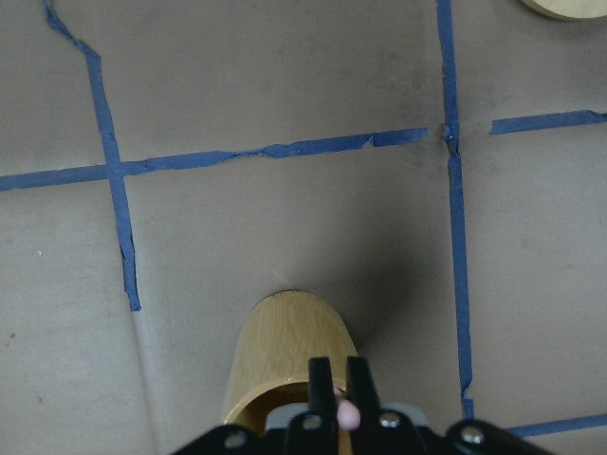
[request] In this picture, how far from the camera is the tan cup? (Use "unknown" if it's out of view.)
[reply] Its depth is about 218mm.
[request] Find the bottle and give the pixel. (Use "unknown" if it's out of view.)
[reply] unknown
